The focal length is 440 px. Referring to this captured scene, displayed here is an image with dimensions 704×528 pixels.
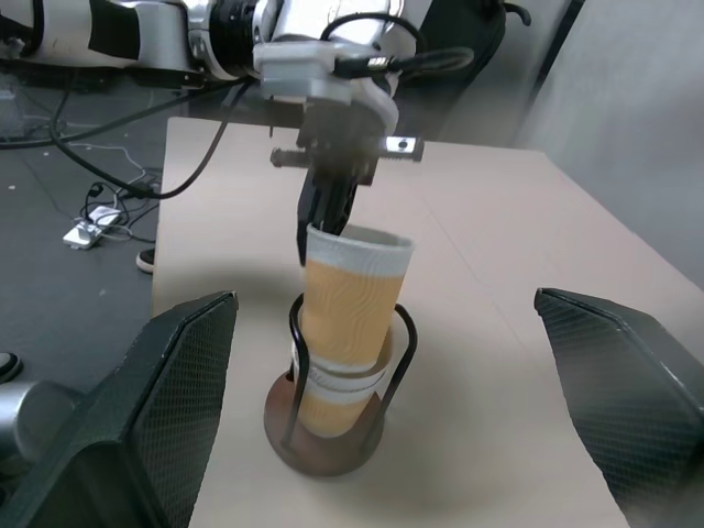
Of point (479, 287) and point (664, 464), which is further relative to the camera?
point (479, 287)

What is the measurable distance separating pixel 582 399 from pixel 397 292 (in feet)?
0.609

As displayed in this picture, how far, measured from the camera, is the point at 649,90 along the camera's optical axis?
89.8 centimetres

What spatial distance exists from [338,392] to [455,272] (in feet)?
1.069

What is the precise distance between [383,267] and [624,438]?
17.9 centimetres

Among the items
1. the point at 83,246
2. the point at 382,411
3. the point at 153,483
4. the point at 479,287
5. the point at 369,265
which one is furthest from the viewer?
the point at 83,246

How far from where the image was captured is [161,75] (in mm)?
339

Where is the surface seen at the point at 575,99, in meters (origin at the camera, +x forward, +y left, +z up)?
(1.076, -0.574, 0.411)

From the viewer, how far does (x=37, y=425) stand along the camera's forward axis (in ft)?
1.359

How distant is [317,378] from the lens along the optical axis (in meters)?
0.291

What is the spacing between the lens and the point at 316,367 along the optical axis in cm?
28.6

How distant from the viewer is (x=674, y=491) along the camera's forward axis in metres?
0.063

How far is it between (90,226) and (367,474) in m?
1.545

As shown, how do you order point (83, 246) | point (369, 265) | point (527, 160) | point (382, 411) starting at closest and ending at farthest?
point (369, 265)
point (382, 411)
point (527, 160)
point (83, 246)

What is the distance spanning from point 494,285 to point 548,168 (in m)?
0.484

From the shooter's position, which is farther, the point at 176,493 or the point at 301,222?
the point at 301,222

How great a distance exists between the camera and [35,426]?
1.349ft

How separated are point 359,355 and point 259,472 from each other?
0.432 feet

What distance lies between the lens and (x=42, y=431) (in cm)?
41.6

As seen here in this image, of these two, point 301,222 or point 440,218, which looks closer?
point 301,222

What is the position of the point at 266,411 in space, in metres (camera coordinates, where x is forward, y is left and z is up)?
(0.357, 0.066, -0.122)

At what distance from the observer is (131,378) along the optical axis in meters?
0.065

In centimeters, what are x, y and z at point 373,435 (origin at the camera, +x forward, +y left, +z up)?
(35.0, -2.2, -13.9)
